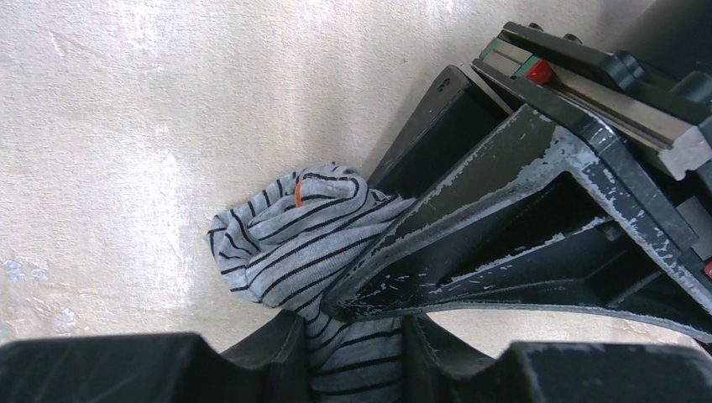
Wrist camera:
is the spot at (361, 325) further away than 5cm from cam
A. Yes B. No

A.

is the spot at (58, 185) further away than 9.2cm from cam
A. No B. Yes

B.

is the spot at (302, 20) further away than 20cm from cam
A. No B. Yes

A.

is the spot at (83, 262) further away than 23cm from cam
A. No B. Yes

A.

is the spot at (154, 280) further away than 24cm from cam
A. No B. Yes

A.

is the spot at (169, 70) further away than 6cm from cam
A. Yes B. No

A.

